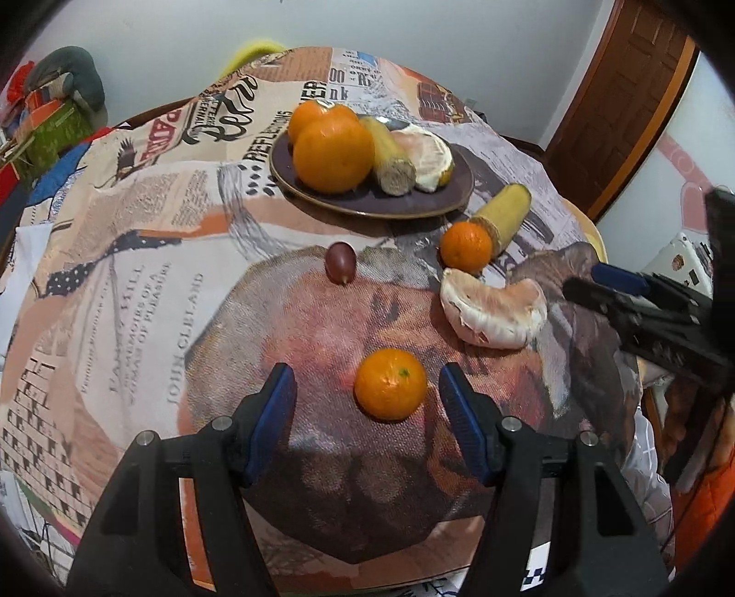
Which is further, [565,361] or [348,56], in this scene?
[348,56]

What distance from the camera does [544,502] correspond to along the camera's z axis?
3.94 inches

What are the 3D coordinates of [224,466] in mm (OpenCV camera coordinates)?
(-36, 43, 55)

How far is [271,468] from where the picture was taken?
102mm

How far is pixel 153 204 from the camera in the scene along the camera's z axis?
176mm

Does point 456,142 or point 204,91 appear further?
point 204,91

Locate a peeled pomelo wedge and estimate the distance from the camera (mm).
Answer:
(425, 159), 241 mm

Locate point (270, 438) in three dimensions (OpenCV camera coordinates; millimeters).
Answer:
(-31, 46, 79)

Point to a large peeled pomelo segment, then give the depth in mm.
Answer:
(494,312), 144 mm

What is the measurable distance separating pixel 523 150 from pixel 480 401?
8.031 feet

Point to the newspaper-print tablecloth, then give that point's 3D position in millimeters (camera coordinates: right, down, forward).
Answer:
(138,276), at (-146, -13, 135)

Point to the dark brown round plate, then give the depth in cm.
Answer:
(441,202), 22.1 cm

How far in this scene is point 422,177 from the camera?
0.230 meters

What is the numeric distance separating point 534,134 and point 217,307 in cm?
252.3

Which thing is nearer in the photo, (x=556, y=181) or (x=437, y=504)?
(x=437, y=504)

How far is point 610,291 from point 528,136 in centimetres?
237.3

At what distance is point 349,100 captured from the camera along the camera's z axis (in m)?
0.400

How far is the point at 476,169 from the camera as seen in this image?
27.8 cm

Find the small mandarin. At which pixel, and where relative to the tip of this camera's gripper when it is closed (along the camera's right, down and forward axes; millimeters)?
(391, 384), offset (10, 2, -16)

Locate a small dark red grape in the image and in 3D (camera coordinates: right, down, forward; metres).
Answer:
[340,262], at (-0.017, -0.020, 0.168)

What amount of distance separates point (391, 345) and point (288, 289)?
0.068 m

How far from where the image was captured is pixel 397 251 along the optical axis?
19.6 cm

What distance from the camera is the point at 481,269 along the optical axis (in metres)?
0.185
